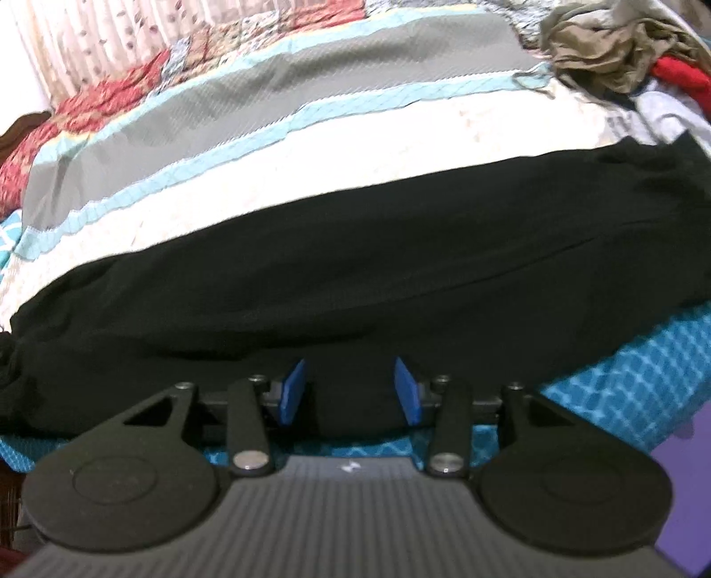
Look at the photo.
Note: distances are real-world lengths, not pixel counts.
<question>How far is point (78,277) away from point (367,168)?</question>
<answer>Approximately 330 mm</answer>
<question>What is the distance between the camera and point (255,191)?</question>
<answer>Approximately 341 mm</answer>
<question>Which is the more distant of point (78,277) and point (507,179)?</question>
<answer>Point (78,277)</answer>
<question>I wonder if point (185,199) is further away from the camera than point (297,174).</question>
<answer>Yes</answer>
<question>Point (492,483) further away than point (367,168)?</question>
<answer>No</answer>
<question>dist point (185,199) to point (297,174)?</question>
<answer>Approximately 185 mm</answer>
